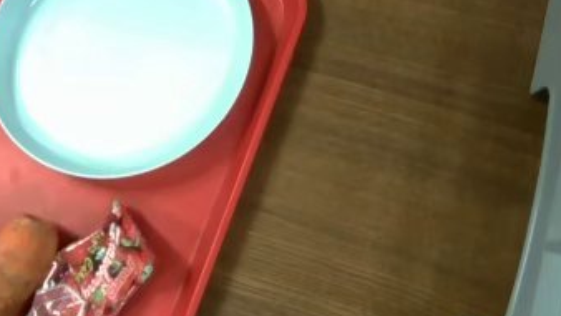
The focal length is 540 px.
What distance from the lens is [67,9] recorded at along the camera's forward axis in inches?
14.68

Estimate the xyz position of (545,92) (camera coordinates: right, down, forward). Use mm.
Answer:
(164, -41, 357)

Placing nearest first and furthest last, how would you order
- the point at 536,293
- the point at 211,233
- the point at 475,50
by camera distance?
1. the point at 536,293
2. the point at 211,233
3. the point at 475,50

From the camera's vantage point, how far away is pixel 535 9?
14.69 inches

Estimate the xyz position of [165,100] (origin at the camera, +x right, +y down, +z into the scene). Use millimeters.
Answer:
(-78, -38, 355)

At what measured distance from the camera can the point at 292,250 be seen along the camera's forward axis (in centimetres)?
33.7

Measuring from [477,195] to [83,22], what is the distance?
0.29 m

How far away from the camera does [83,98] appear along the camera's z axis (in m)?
0.36

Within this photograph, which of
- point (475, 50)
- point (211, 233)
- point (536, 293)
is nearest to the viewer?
point (536, 293)

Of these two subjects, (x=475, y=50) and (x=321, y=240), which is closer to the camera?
(x=321, y=240)

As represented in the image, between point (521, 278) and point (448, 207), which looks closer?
point (521, 278)

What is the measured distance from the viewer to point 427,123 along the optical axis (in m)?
0.35

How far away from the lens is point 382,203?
0.34 meters

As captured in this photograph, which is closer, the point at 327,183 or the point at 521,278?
the point at 521,278

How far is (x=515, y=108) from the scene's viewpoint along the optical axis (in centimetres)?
35.7

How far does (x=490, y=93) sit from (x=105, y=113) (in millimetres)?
252

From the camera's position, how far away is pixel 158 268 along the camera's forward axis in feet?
1.09

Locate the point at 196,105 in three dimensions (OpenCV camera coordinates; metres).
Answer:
(-0.056, -0.035, 0.353)

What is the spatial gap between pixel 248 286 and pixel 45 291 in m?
0.12

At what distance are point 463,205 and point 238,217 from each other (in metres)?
0.14

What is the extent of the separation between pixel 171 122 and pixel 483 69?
0.21 m

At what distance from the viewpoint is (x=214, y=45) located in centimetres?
36.2

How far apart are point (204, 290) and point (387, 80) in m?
0.18
